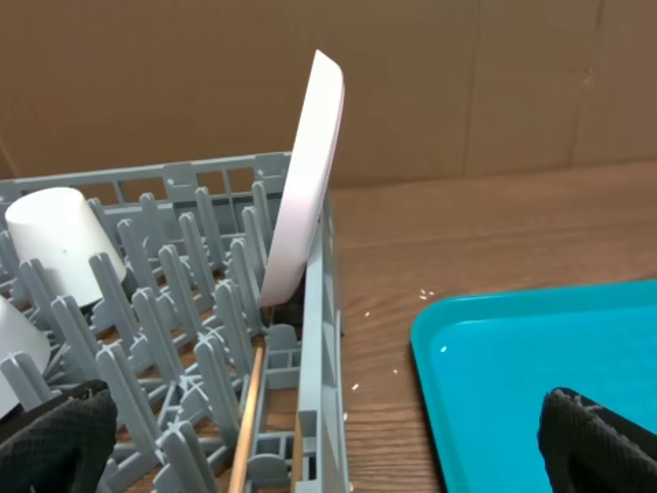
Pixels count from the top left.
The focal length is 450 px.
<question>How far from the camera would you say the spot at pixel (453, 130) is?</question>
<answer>57.4 cm.</answer>
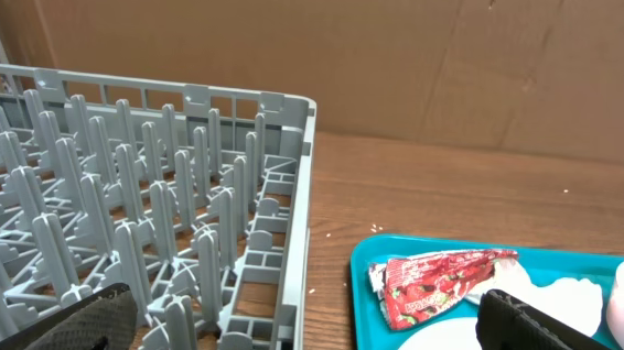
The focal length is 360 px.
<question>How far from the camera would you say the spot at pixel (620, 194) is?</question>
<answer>52.9 cm.</answer>
